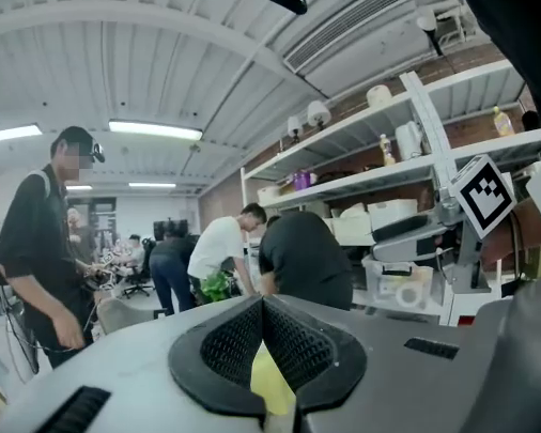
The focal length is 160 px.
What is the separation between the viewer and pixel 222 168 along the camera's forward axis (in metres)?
4.27

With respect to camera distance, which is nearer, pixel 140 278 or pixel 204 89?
pixel 204 89

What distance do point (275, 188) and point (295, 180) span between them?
308 millimetres

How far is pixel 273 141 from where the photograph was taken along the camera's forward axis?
8.672 ft

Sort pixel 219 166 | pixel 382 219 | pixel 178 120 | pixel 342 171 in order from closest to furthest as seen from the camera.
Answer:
pixel 382 219 → pixel 342 171 → pixel 178 120 → pixel 219 166

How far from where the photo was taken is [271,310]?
0.312ft

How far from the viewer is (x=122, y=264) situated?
8.249ft

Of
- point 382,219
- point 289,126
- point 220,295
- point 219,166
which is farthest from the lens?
point 219,166

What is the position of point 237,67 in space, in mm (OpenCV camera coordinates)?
(-331, -1680, 1397)

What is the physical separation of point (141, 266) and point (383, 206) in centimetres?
405.3

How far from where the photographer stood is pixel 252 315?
0.304ft

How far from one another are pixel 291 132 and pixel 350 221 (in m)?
1.07

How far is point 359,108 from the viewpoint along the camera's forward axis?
4.934 ft

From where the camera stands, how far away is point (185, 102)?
5.689ft

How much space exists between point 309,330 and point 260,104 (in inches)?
104.13

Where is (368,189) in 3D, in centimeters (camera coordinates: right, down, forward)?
(100.8, -27.1, 153.2)

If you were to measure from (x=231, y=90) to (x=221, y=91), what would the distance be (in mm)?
126

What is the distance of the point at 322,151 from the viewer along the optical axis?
5.037ft

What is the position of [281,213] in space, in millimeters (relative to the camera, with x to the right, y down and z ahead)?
(176, -50, 2510)

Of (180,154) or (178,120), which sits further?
(180,154)

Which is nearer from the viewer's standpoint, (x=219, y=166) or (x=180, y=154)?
(x=180, y=154)

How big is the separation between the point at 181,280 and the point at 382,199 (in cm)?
214.4

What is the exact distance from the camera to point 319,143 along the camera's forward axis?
53.42 inches
